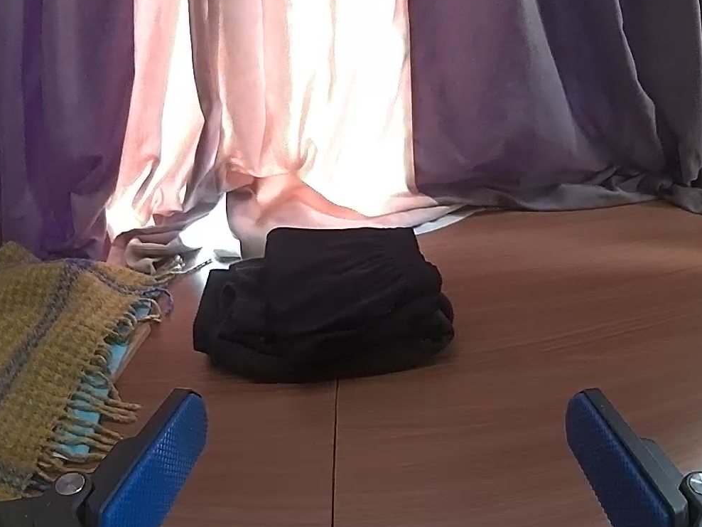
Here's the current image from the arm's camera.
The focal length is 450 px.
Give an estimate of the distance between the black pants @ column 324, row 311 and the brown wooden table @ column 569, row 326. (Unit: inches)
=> 10.6 in.
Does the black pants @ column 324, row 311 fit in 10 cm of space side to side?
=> No.
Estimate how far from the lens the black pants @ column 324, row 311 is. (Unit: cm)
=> 42.9 cm.
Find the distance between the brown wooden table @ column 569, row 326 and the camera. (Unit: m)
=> 0.467 m.
